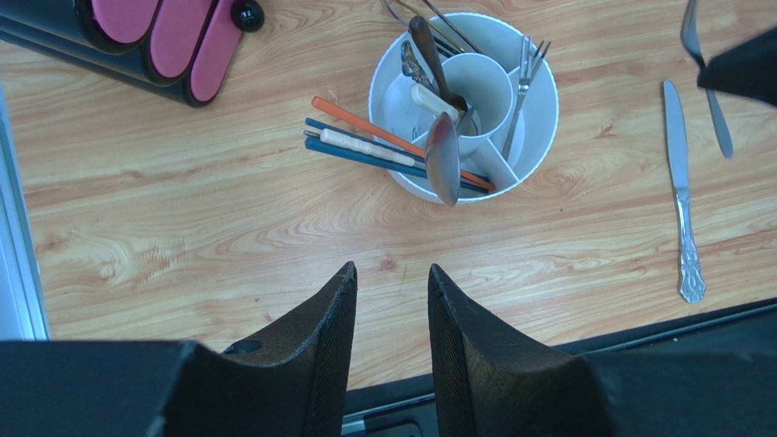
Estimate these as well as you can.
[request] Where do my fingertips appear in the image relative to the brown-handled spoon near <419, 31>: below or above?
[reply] In the image, the fingertips are below the brown-handled spoon near <419, 31>.
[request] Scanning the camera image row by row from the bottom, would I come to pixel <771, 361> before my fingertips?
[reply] Yes.
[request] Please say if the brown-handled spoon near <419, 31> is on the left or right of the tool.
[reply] To grasp the brown-handled spoon near <419, 31>, the jaws have to slide right.
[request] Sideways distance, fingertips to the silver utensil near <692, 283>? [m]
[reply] The arm's lateral step to align the jaws with the silver utensil near <692, 283> is 0.308 m to the right.
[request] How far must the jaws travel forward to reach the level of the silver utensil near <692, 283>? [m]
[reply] The forward offset of the silver utensil near <692, 283> from the gripper's fingertips along the tool axis is 0.132 m.
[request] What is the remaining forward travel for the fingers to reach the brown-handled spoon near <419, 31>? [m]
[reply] In the gripper's forward direction, the gap from the tips to the brown-handled spoon near <419, 31> measures 0.148 m.
